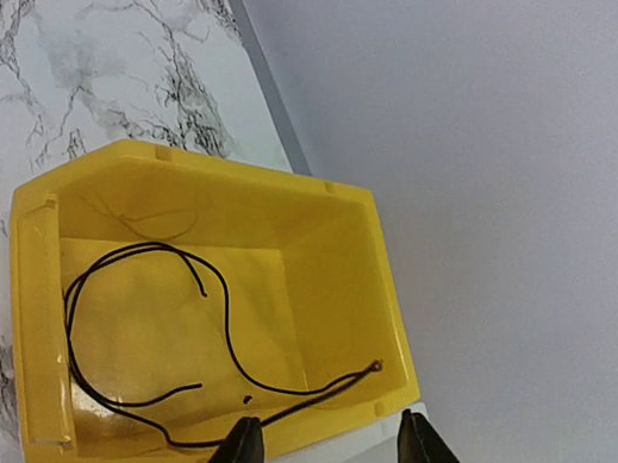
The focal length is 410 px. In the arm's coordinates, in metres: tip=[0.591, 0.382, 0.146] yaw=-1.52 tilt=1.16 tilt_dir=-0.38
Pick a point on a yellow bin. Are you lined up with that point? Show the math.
Yellow bin: pixel (294, 242)
Going straight down, the gripper lands at: (173, 431)
Gap right in the image ≈ 0.068 m
Gap up in the image ≈ 0.120 m
Image right, in the arm's axes = (cos(yaw), sin(yaw)) = (cos(-1.52), sin(-1.52)) = (0.051, -0.999)
Image up, in the arm's axes = (-sin(yaw), cos(yaw)) = (0.999, 0.051)
Move = gap right · image right + gap up · image up = 0.068 · (0.051, -0.999) + 0.120 · (0.999, 0.051) = (0.123, -0.062) m
Goal = tip + move = (0.591, 0.382) + (0.123, -0.062) = (0.714, 0.320) m
Distance to move = √(0.123² + (-0.062)²) = 0.138 m
Lined up (within 0.02 m)? 0.138 ≥ 0.02, so no
